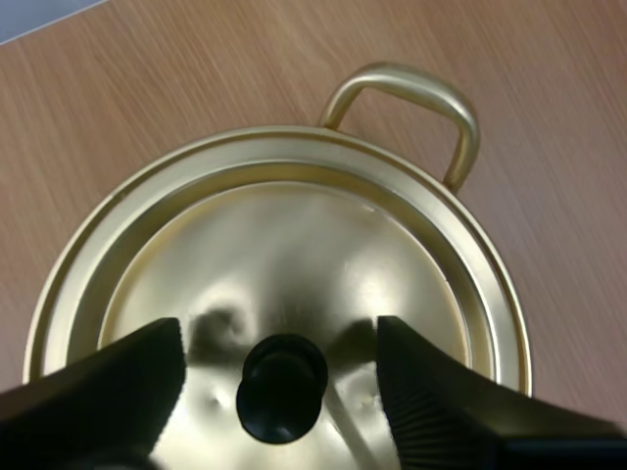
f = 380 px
Measure the black knob for me, longest side. (Unit: meters)
=> 0.034 m
Grasp planning: width of the black knob? (Unit: meters)
=> 0.024 m
Tell which is farther away: the lid or the black knob.
=> the lid
